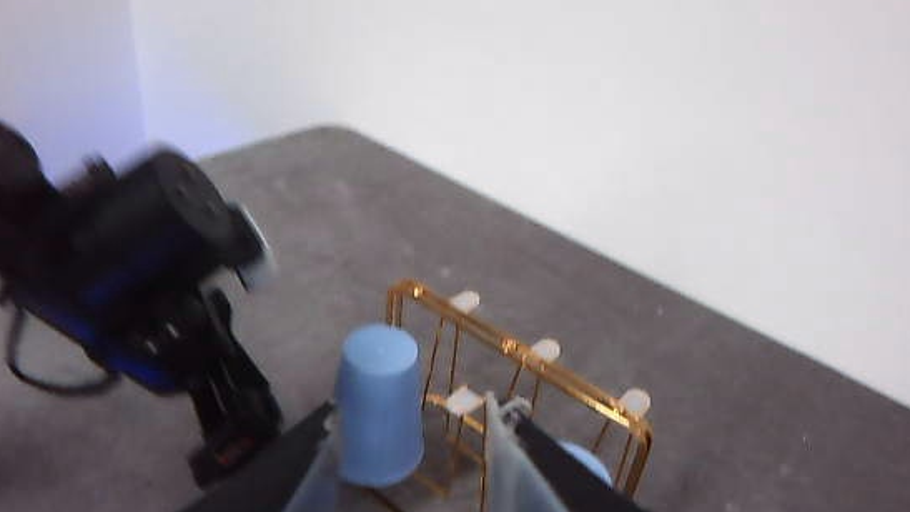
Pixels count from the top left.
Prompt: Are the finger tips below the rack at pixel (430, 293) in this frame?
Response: yes

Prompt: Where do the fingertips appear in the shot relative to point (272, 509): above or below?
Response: above

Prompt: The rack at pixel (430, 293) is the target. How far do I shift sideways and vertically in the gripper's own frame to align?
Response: 3 millimeters to the right and 151 millimeters down

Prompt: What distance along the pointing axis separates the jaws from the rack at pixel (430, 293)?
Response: 422 millimeters

